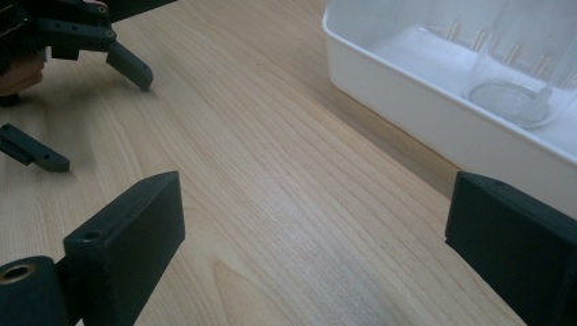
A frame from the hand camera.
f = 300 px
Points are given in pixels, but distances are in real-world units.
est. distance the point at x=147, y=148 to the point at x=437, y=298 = 20.4 centimetres
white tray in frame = true
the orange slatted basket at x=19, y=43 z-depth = can't see any orange slatted basket
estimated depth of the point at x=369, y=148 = 19.8 centimetres
